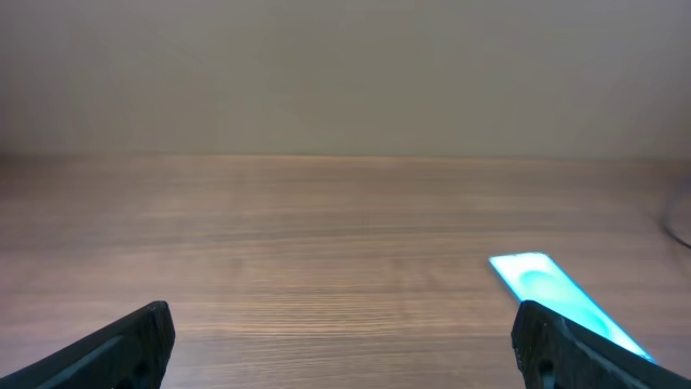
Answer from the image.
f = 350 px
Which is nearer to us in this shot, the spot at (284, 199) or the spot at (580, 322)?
The spot at (580, 322) is closer.
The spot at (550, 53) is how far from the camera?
It's roughly 570mm from the lens.
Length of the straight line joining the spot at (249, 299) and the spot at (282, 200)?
Close to 183mm.
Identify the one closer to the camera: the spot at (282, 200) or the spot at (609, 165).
It looks like the spot at (282, 200) is nearer.
